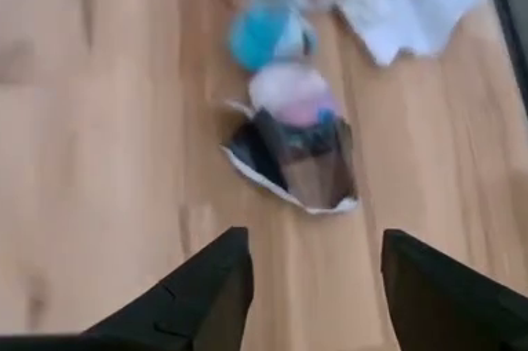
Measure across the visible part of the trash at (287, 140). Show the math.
Real size ~ 7.9 cm
Opposite edges: (280, 63), (293, 203)
Apparent size = sqrt((293 - 280)**2 + (203 - 63)**2) = 141 px
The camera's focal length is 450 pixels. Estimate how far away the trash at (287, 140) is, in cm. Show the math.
Distance from the camera = focal length * real size / apparent size = 450 * 7.9 / 141 = 25.2 cm
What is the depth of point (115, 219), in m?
0.23
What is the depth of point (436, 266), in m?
0.08
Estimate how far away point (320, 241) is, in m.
0.25
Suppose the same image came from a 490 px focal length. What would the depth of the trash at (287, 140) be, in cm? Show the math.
Distance from the camera = focal length * real size / apparent size = 490 * 7.9 / 141 = 27.5 cm
